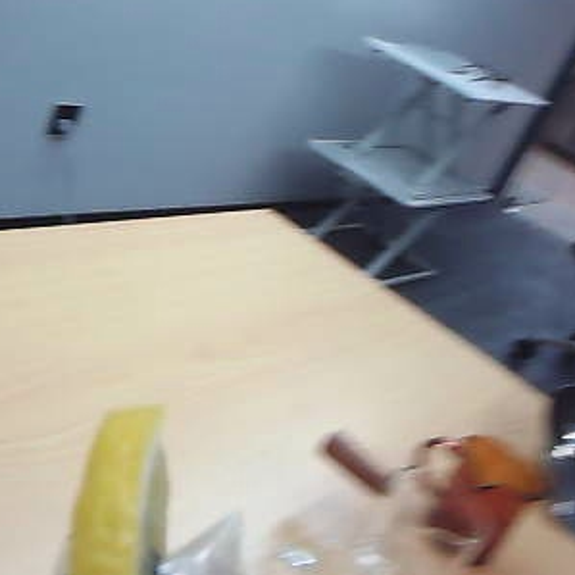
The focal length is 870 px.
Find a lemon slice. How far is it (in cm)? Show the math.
Location: (112, 552)
Edge pixels: (66, 546), (160, 555)
Size in pixels = √((160 − 66)² + (555 − 546)²) = 94 px
Actual size ≈ 1.0 cm
Depth = focal length × actual size / size in pixels = 870 × 1.0 / 94 = 9.3 cm
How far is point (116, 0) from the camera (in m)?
2.16
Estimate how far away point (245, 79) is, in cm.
268.0
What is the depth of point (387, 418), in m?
0.69
